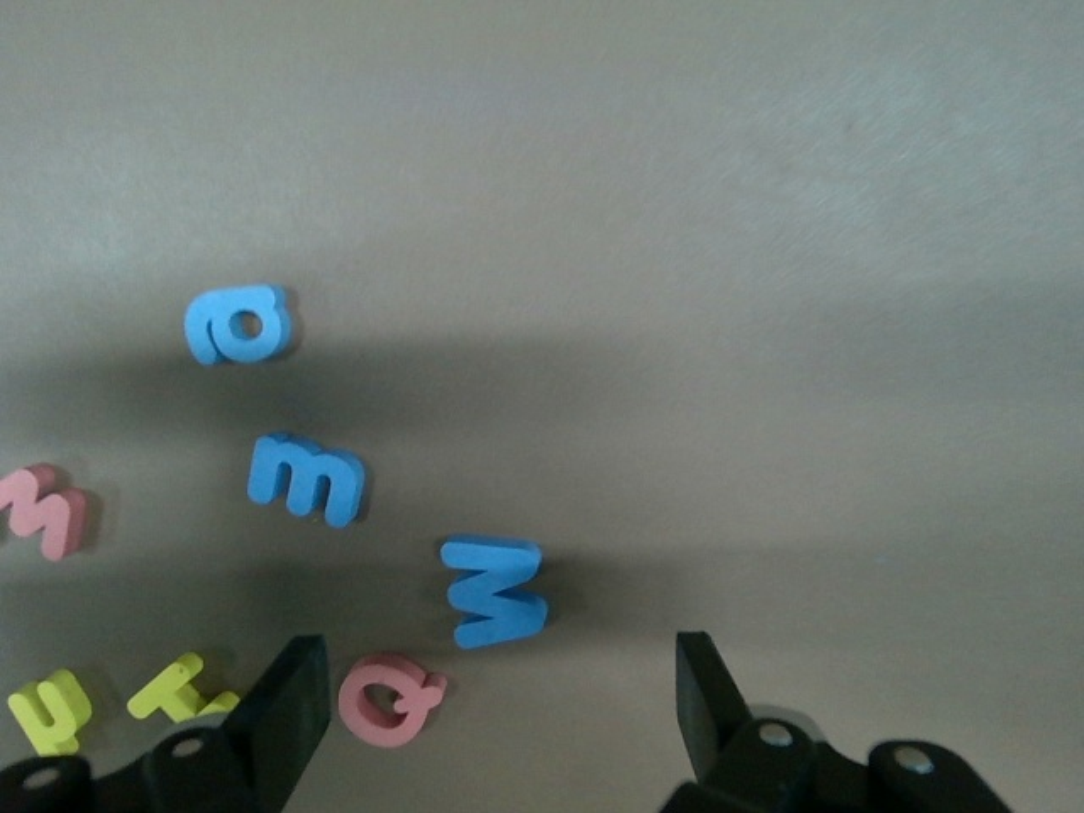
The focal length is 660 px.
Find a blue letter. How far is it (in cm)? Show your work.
Position in the image: (326, 478)
Edges: (252, 464), (361, 494)
Apparent size = sqrt((361 - 252)**2 + (494 - 464)**2) = 113 px
True size ~ 3.8 cm
Distance from the camera = focal length * true size / apparent size = 660 * 3.8 / 113 = 22.2 cm
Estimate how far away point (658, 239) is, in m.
0.20
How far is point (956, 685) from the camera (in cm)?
21.3
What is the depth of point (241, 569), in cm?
23.4
